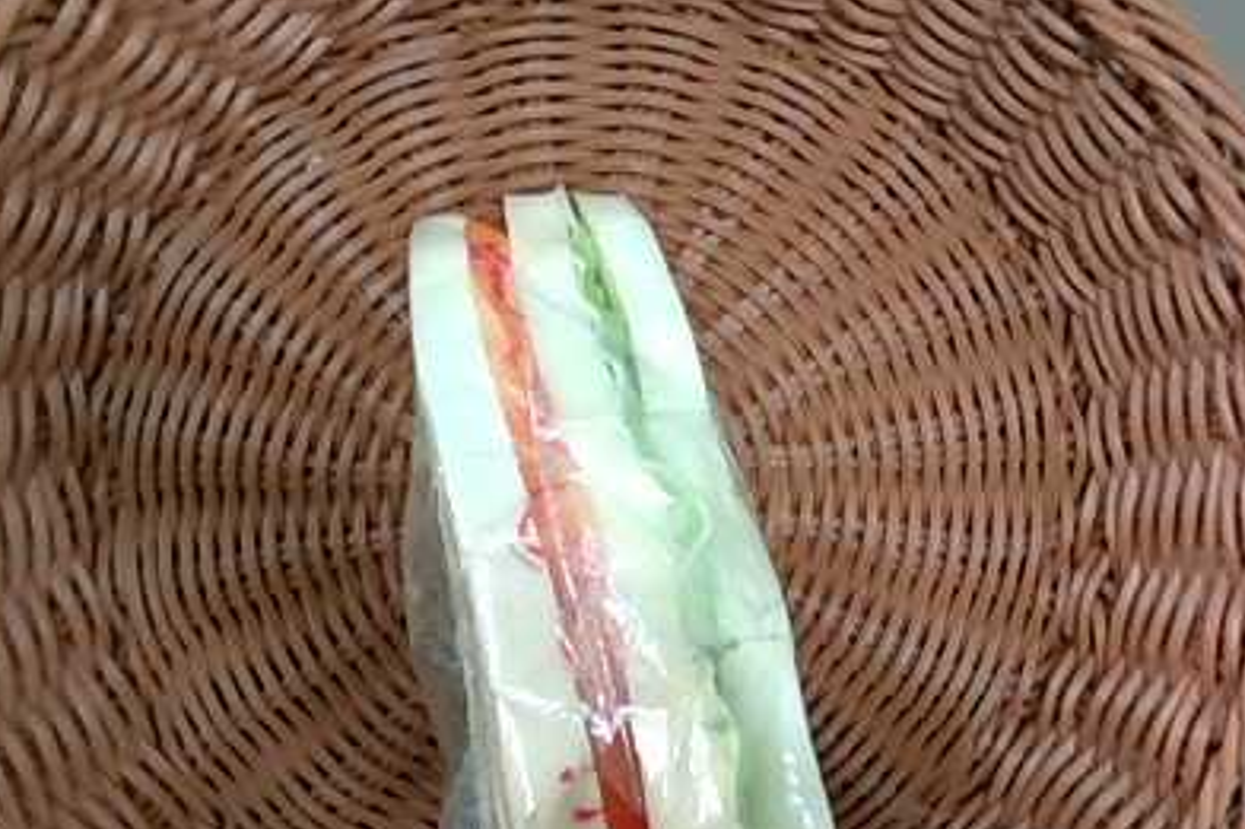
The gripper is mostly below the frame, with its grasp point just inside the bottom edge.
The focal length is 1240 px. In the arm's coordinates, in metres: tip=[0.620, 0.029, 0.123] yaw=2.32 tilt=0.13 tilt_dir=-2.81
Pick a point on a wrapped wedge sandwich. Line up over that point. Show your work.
Wrapped wedge sandwich: at (608, 598)
Going straight down, the gripper lands at: (637, 770)
Error right in the image ≈ -0.004 m
Error up in the image ≈ 0.022 m
Image right, in the arm's axes = (cos(yaw), sin(yaw)) = (cos(2.32), sin(2.32)) = (-0.681, 0.732)
Image up, in the arm's axes = (-sin(yaw), cos(yaw)) = (-0.732, -0.681)
Move = error right × image right + error up × image up = -0.004 × (-0.681, 0.732) + 0.022 × (-0.732, -0.681) = (-0.013, -0.018) m
Goal = tip + move = (0.620, 0.029) + (-0.013, -0.018) = (0.607, 0.011) m
Distance to move = √((-0.013)² + (-0.018)²) = 0.022 m
Lined up before moving (within 0.02 m)? 0.022 ≥ 0.02, so no
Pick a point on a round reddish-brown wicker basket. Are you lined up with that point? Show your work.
Round reddish-brown wicker basket: at (55, 268)
Going straight down, the gripper lands at: (637, 770)
Error right in the image ≈ -0.120 m
Error up in the image ≈ 0.079 m
Image right, in the arm's axes = (cos(yaw), sin(yaw)) = (cos(2.32), sin(2.32)) = (-0.681, 0.732)
Image up, in the arm's axes = (-sin(yaw), cos(yaw)) = (-0.732, -0.681)
Move = error right × image right + error up × image up = -0.120 × (-0.681, 0.732) + 0.079 × (-0.732, -0.681) = (0.024, -0.142) m
Goal = tip + move = (0.620, 0.029) + (0.024, -0.142) = (0.644, -0.113) m
Distance to move = √(0.024² + (-0.142)²) = 0.144 m
Lined up (within 0.02 m)? 0.144 ≥ 0.02, so no
